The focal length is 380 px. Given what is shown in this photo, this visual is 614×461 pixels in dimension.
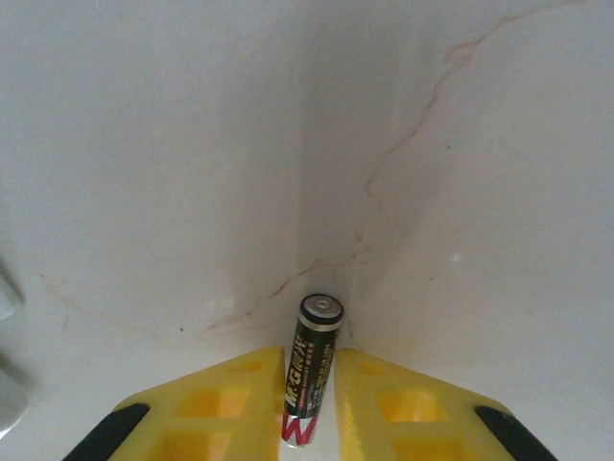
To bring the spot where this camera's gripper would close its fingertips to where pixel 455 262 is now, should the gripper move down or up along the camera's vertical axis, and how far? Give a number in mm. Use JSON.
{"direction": "up", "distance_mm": 27}

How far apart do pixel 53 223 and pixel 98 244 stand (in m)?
0.01

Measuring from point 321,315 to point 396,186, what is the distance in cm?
3.1

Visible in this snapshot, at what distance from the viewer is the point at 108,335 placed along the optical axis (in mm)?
101

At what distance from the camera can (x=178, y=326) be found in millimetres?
97

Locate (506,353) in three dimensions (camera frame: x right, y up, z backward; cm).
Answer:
(4.8, -3.0, -9.0)

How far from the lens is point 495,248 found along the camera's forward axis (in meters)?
0.08

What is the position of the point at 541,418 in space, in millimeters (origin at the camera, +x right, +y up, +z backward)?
(62, -49, -97)

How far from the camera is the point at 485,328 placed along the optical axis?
88 mm

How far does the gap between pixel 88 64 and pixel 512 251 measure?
94 millimetres

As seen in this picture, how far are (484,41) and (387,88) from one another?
18 mm

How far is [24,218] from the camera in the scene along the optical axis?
89mm

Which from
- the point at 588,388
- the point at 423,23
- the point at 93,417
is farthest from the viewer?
the point at 93,417

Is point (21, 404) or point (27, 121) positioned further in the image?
point (21, 404)

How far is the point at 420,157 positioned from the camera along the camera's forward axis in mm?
74

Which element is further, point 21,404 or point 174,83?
point 21,404

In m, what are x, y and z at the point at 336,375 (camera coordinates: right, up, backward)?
(0.007, -0.034, -0.088)

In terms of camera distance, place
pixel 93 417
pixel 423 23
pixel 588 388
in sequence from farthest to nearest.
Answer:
pixel 93 417 > pixel 588 388 > pixel 423 23

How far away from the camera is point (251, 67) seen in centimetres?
7.0

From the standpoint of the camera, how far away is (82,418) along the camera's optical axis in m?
0.12

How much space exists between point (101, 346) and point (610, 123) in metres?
0.13

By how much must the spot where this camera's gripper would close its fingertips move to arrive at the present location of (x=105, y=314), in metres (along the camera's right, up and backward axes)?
(-0.054, 0.012, -0.005)

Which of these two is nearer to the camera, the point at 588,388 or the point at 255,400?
the point at 255,400

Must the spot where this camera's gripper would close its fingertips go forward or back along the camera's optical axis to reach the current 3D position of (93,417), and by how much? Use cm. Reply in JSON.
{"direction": "forward", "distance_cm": 2.2}

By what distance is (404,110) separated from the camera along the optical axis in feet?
0.23

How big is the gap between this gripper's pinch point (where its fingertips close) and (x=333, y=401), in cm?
1.7
